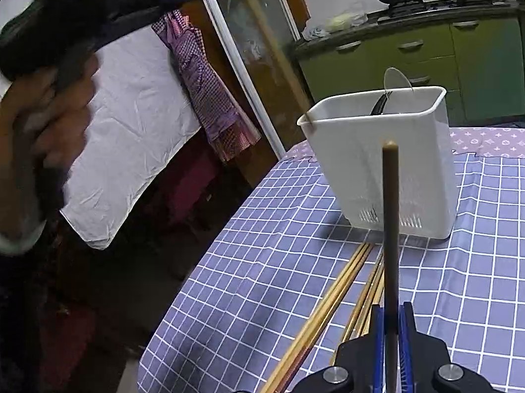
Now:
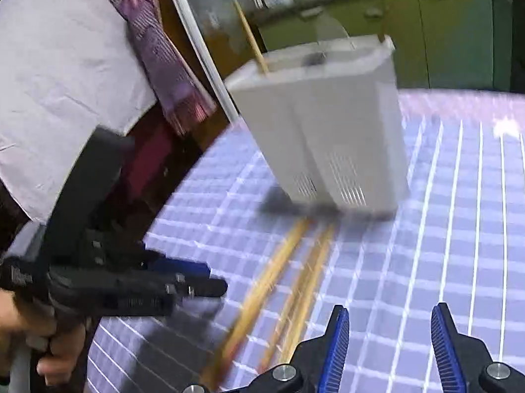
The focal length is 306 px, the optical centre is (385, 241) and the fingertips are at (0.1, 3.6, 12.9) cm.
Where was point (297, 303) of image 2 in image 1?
[361, 316]
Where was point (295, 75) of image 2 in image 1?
[363, 115]
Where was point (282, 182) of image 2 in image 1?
[345, 210]
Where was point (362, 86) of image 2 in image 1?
[423, 126]
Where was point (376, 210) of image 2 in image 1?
[431, 235]
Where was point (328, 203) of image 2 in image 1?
[388, 229]
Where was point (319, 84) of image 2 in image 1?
[385, 124]
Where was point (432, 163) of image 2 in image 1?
[477, 192]
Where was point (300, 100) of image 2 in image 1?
[367, 137]
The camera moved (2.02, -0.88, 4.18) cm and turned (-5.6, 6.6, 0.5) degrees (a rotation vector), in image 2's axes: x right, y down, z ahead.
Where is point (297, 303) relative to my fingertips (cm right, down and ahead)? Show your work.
Match in image 1: (361, 316)
Lens distortion: too large to triangulate
Estimated depth ≈ 26.1 cm
Right of the camera ≈ -7.9 cm
Down from the camera ≈ 5.6 cm
From the fingertips = (right, down, depth) - fingertips = (-7.9, 5.6, 26.1) - (0.1, 3.6, 12.9) = (-8.0, 2.0, 13.2) cm
Is that point where the fingertips would close? no
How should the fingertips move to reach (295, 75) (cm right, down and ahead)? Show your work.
Match in image 1: (363, 115)
Lens distortion: too large to triangulate
Estimated depth ≈ 19.1 cm
Right of the camera ≈ -6.5 cm
Down from the camera ≈ -12.0 cm
From the fingertips = (right, down, depth) - fingertips = (-6.5, -12.0, 19.1) - (0.1, 3.6, 12.9) = (-6.6, -15.6, 6.2) cm
Is that point where the fingertips would close? no
